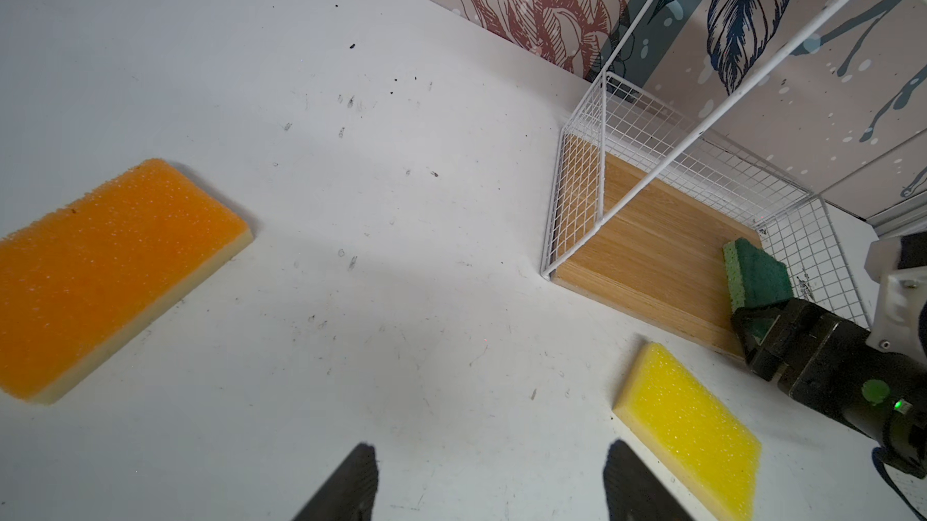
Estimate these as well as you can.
Of the two upright gridlines in a rule-of-thirds overlay, which one, left or right, is more distant from the green sponge at column 757, row 275?
Answer:
left
After the orange sponge at column 97, row 268 and the green sponge at column 757, row 275 trade places, the orange sponge at column 97, row 268 ends up on which side of where it started in the image, left or right?
Answer:
right
Counting objects from the left edge of the photo, would the orange sponge at column 97, row 268 be counted before the yellow sponge at column 668, row 408?
Answer:
yes
Would it be accurate to say the yellow sponge at column 668, row 408 is farther from the camera than the orange sponge at column 97, row 268?
Answer:
yes
Plotting raw top-origin pixel (x, y) centers on a standard y-up chart, which point sits nearer the chart's top, the yellow sponge at column 668, row 408 or the green sponge at column 757, row 275?
Answer:
the yellow sponge
